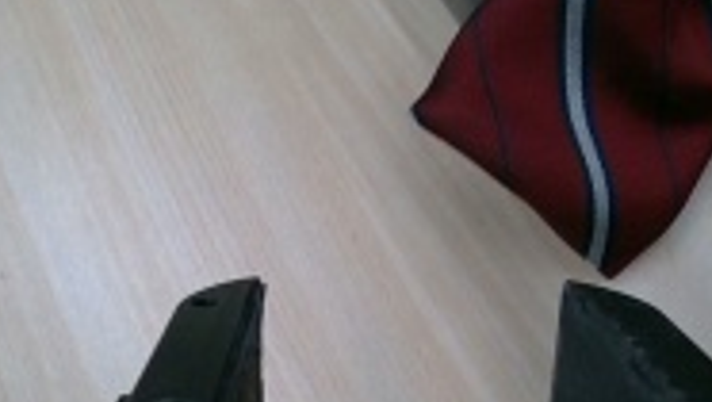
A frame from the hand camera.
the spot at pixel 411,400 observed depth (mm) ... 189
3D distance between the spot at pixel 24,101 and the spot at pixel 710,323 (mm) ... 184
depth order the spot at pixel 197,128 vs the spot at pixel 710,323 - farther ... spot at pixel 197,128
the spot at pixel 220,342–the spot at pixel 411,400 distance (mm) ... 112
